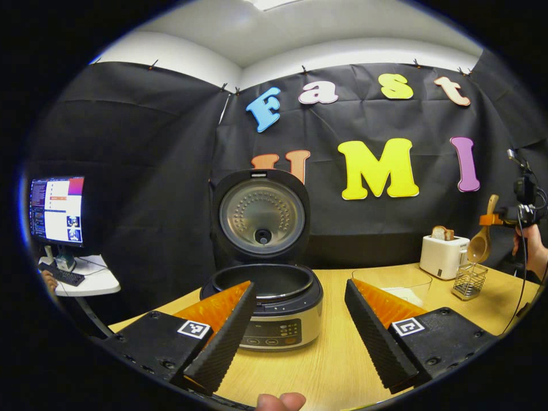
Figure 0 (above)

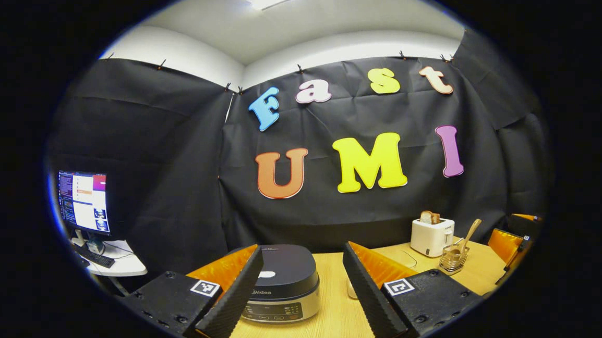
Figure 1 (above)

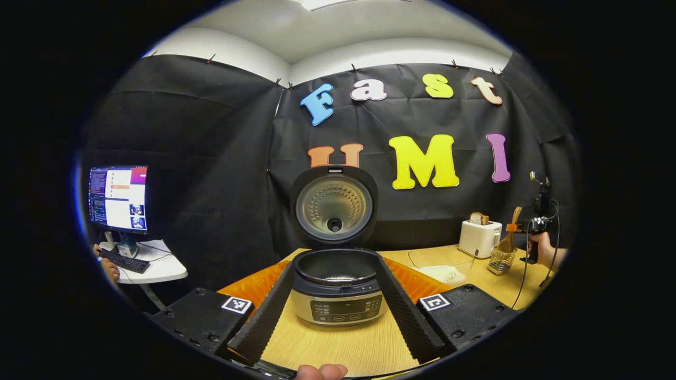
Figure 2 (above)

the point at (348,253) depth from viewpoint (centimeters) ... 39.6
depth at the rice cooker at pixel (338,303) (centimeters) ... 20.2
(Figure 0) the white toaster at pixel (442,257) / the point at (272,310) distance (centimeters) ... 55.7
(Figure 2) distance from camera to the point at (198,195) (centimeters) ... 63.5
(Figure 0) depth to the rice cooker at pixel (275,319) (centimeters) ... 19.4
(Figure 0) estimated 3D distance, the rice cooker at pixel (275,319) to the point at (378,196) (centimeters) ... 64.3
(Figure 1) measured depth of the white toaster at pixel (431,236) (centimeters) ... 40.5
